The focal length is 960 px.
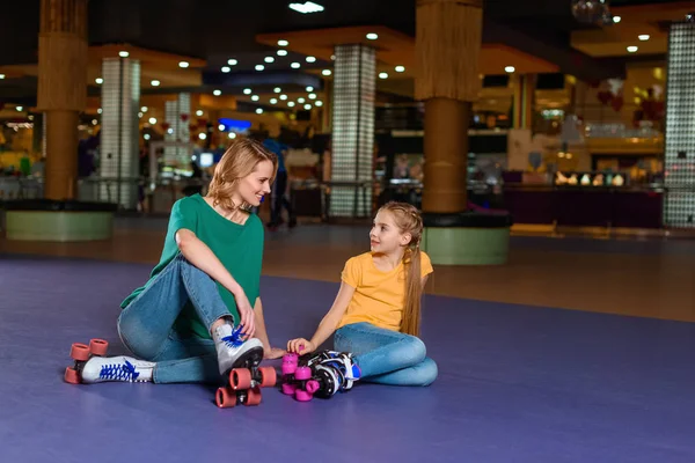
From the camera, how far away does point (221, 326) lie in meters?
2.83

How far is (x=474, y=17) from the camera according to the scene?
9086 mm

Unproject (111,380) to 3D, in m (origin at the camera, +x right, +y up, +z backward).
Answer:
(-0.81, -0.51, -3.27)

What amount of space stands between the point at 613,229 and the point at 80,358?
53.4 ft

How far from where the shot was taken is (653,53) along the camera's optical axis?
71.6ft

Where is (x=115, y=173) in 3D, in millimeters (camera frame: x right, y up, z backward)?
(-5222, 1315, -21547)

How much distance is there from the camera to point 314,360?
10.5ft

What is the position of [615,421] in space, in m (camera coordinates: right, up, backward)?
(0.83, -0.59, -2.96)

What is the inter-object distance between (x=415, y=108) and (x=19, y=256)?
2017 centimetres

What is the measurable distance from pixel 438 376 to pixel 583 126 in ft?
72.4

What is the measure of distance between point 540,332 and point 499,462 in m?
2.49

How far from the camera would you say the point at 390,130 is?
28719mm

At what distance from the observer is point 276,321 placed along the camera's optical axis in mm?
4973

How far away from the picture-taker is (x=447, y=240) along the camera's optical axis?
9180 millimetres

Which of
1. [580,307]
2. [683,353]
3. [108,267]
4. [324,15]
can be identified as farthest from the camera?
[324,15]

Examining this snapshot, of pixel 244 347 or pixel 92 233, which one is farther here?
pixel 92 233

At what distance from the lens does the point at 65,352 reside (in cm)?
389

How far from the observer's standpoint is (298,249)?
10.8 m

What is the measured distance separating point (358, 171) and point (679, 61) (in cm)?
639

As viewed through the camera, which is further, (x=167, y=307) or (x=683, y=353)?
(x=683, y=353)

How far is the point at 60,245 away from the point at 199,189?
11.0m

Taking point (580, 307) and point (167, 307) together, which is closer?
point (167, 307)

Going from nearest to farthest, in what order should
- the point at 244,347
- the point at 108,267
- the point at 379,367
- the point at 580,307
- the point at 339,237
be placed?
the point at 244,347 → the point at 379,367 → the point at 580,307 → the point at 108,267 → the point at 339,237
